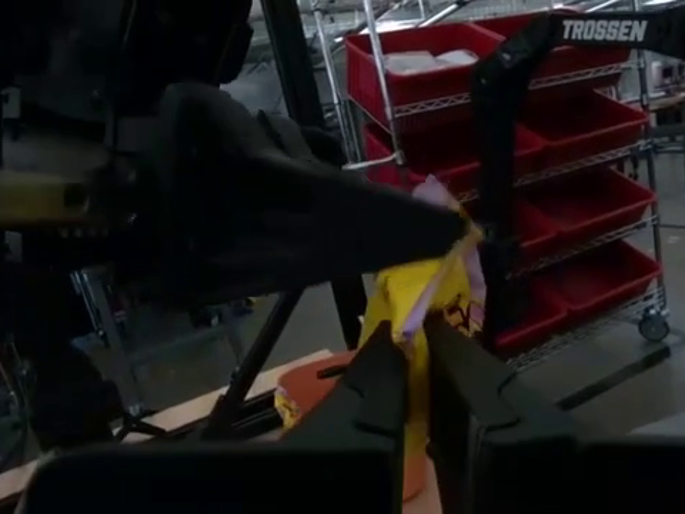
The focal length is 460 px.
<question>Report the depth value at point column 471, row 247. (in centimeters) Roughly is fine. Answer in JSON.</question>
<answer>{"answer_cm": 12}</answer>
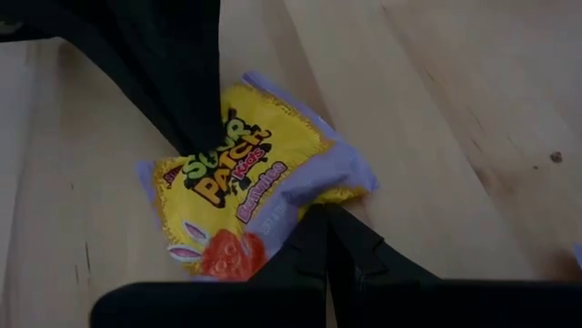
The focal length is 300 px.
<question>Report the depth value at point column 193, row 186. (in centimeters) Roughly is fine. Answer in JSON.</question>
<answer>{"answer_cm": 11}</answer>
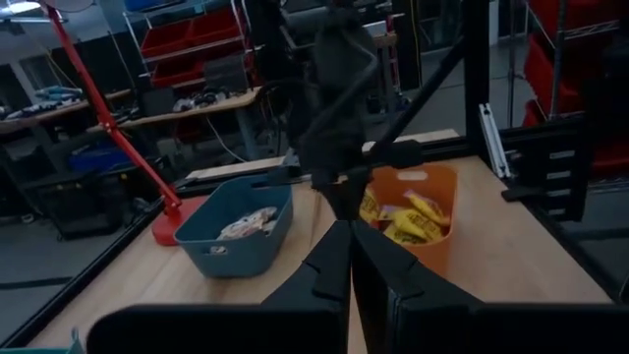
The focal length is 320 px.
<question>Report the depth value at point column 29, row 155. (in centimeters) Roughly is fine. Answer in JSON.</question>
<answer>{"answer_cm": 314}</answer>
